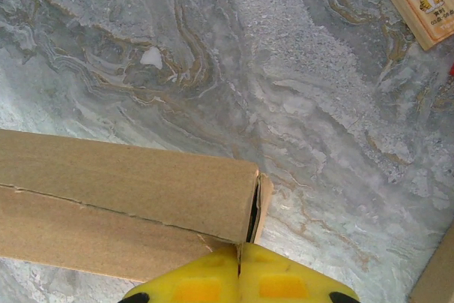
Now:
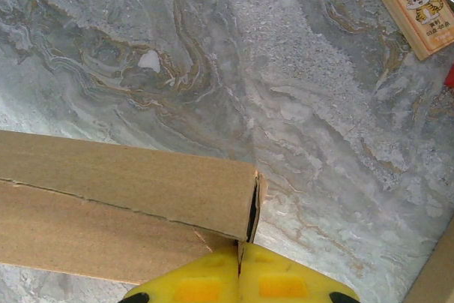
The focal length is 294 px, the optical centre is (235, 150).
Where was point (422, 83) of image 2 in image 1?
[426, 74]
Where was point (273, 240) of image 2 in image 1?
[277, 234]
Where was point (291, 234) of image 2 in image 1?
[295, 228]
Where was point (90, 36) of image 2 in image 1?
[92, 34]
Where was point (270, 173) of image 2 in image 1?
[273, 167]
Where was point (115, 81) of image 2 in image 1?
[118, 78]
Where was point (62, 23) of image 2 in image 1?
[65, 22]
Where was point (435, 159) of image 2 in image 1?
[441, 150]
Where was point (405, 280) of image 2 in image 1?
[412, 273]
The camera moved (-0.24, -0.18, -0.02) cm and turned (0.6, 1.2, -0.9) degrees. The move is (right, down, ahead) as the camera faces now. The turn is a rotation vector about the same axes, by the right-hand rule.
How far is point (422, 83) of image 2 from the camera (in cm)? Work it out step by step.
Match in image 1: (426, 74)
Lens distortion: small
Corrected for the turn = (426, 74) rotated by (-0.6, -1.2, 0.9) degrees = (418, 81)
Shift in x = 418 - 422 = -4 px, too small to triangulate
Depth ~ 22.0 cm
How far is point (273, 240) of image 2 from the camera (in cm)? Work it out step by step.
Match in image 1: (277, 234)
Lens distortion: small
Corrected for the turn = (277, 234) rotated by (-0.6, -1.2, 0.9) degrees = (270, 238)
Shift in x = 270 - 273 = -3 px, too small to triangulate
Depth ~ 23.5 cm
